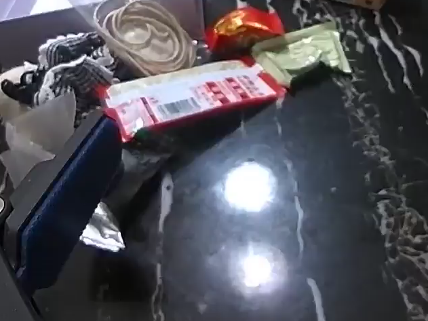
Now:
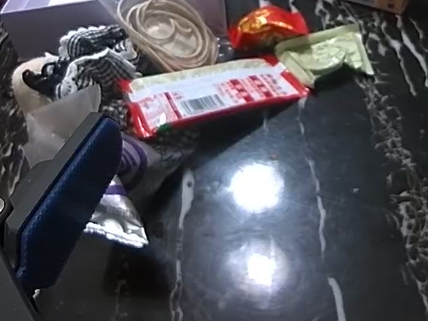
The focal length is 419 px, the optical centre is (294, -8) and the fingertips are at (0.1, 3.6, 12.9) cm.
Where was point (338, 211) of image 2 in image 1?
[315, 211]
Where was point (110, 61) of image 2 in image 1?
[87, 68]
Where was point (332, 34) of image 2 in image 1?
[308, 33]
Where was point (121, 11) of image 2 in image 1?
[97, 18]
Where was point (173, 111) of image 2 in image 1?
[149, 116]
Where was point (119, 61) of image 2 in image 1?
[96, 67]
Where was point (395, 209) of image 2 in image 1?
[374, 207]
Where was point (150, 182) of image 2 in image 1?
[127, 186]
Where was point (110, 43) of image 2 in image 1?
[88, 50]
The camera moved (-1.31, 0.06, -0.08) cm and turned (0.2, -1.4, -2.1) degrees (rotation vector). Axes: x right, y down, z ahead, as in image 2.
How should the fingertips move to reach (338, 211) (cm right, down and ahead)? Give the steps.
Same point in image 1: (315, 211)
Lens distortion: too large to triangulate
Depth by eye: about 23.1 cm
Right of the camera: about 2.7 cm
Down from the camera: about 13.5 cm
From the fingertips = (right, down, depth) - fingertips = (2.7, 13.5, 23.1) - (0.1, 3.6, 12.9) = (2.6, 9.9, 10.2) cm
Between the fingers? no
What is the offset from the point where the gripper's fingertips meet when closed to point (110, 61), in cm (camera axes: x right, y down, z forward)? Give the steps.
Same point in image 1: (87, 68)
Lens distortion: too large to triangulate
Depth by eye: about 27.8 cm
Right of the camera: about -13.3 cm
Down from the camera: about 5.0 cm
From the fingertips = (right, down, depth) - fingertips = (-13.3, 5.0, 27.8) - (0.1, 3.6, 12.9) = (-13.4, 1.4, 14.9) cm
Between the fingers? no
